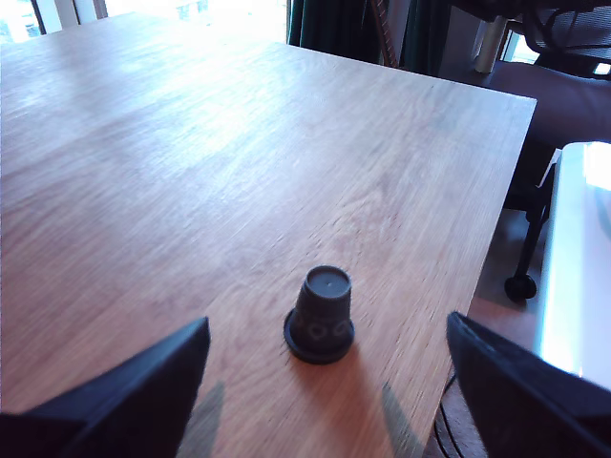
> Camera distance of the table at (x=144, y=144) (inches)?
around 14.6 inches
> The spot at (x=197, y=75) vs the capsule at (x=321, y=313): how much deeper into the scene is the first (inches)?
around 11.8 inches
> Which of the two, the office chair at (x=554, y=86) or the spot at (x=461, y=281), is further from the camera?
the office chair at (x=554, y=86)
> What distance is the spot at (x=481, y=368) from the camera at (inches)?
around 4.2 inches
> Looking at this photo, is the spot at (x=437, y=309) or the spot at (x=56, y=374) farther from where the picture was taken?
the spot at (x=437, y=309)
> Going by depth from the camera, is the spot at (x=107, y=58) the nearer one relative to the spot at (x=496, y=41)? Write 1 for yes and 0 for no.
1
